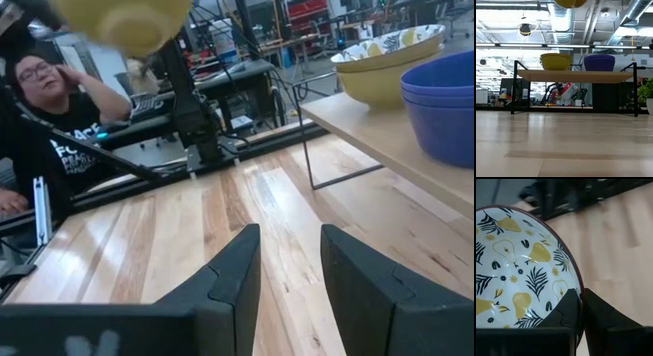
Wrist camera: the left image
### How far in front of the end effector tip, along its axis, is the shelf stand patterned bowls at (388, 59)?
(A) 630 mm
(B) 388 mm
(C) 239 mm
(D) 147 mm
(C) 239 mm

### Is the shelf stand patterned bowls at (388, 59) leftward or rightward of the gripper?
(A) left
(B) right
(B) right

